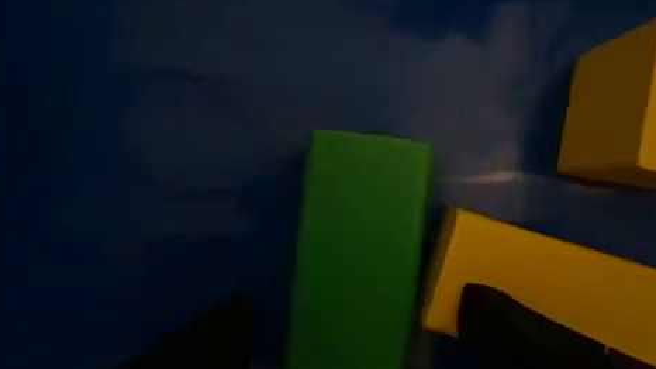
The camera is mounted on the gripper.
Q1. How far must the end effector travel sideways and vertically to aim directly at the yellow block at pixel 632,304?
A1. Right: 5.9 centimetres and up: 0.5 centimetres.

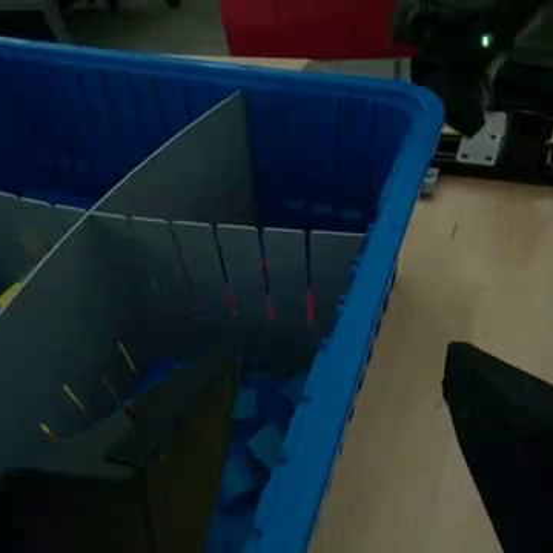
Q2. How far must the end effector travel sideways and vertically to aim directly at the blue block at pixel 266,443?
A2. Left: 3.6 centimetres and down: 20.2 centimetres.

